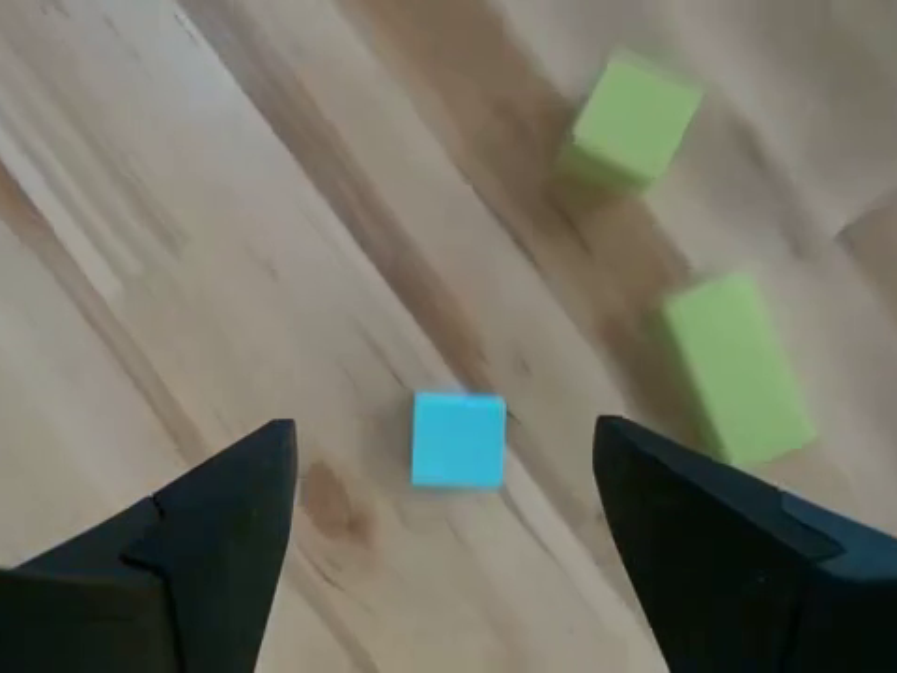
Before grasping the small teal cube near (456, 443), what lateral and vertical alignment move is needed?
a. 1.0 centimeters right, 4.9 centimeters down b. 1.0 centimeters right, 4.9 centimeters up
a.
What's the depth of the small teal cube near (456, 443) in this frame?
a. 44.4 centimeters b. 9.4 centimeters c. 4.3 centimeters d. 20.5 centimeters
d.
